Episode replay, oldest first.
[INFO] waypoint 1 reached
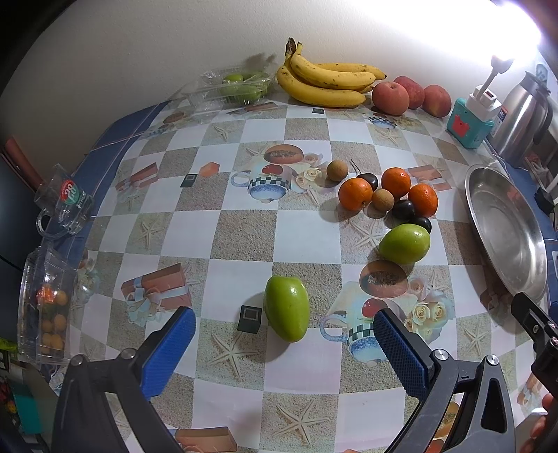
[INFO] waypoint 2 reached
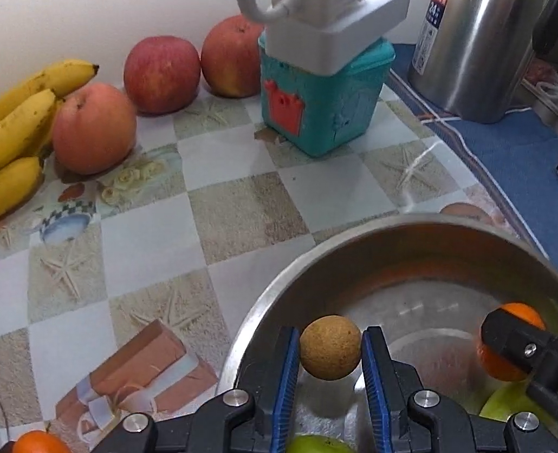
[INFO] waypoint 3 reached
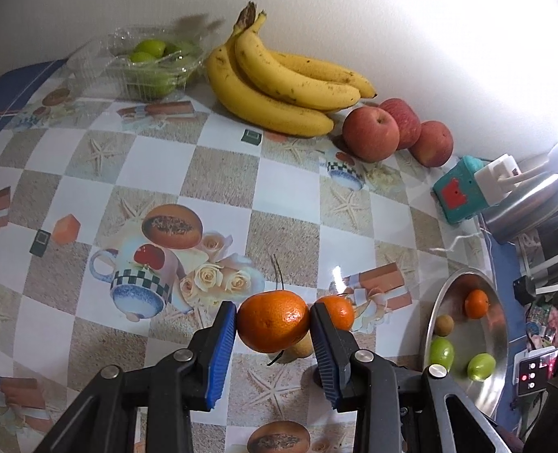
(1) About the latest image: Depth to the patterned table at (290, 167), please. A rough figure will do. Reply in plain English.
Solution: Its depth is about 26 centimetres.
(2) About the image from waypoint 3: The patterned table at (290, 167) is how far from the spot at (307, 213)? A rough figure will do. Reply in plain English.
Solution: Just about 6 centimetres.
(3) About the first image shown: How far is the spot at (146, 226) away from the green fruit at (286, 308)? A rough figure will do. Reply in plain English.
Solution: Straight line: 22 centimetres.
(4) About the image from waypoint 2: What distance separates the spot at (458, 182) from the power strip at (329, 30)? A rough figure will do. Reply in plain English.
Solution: Just about 16 centimetres.
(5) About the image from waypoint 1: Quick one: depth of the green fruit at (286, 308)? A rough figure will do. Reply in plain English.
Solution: 16 centimetres.
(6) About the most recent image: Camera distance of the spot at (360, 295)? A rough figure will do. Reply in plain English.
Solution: Depth: 23 centimetres.
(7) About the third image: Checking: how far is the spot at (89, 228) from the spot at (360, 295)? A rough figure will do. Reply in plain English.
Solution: approx 26 centimetres
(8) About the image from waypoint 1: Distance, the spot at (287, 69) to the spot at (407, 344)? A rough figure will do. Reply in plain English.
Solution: Straight line: 44 centimetres.
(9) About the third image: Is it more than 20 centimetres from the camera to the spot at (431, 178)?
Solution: yes
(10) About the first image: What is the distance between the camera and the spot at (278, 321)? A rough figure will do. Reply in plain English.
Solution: 16 centimetres or so.
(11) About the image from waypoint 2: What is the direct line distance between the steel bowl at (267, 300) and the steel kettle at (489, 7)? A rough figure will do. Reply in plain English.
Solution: I get 32 centimetres.
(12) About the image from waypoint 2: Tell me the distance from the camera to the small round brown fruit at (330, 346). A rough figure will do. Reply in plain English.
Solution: Looks like 11 centimetres.
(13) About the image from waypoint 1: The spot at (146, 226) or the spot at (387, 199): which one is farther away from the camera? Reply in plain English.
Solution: The spot at (146, 226), by depth.
